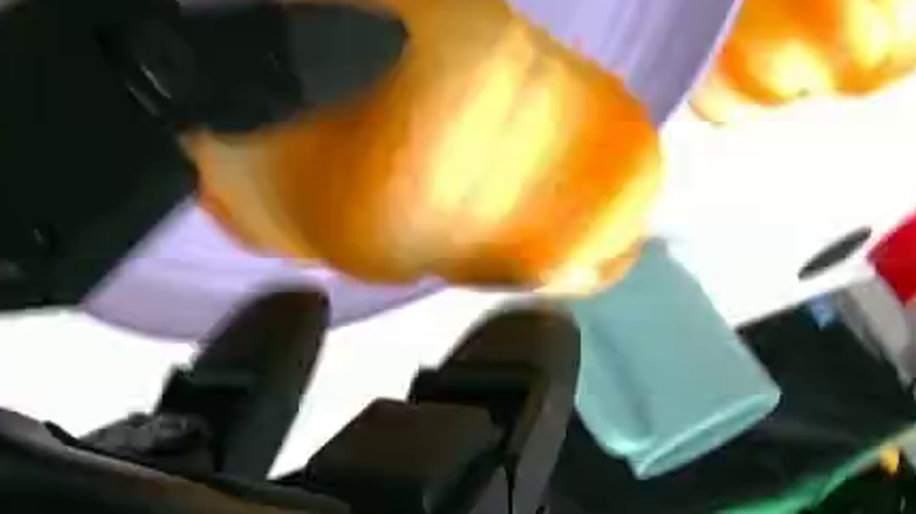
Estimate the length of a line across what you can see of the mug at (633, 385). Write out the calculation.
True span ~ 8.6 cm
Endpoints: (583, 422), (722, 320)
Apparent span = sqrt((722 - 583)**2 + (422 - 320)**2) = 172 px
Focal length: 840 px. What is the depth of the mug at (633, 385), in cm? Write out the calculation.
Distance from the camera = focal length * true span / apparent span = 840 * 8.6 / 172 = 42.0 cm
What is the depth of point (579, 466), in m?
0.831
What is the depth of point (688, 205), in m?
0.411
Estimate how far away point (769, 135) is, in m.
0.378
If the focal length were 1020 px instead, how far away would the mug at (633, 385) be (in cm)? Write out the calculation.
Distance from the camera = focal length * true span / apparent span = 1020 * 8.6 / 172 = 51.0 cm
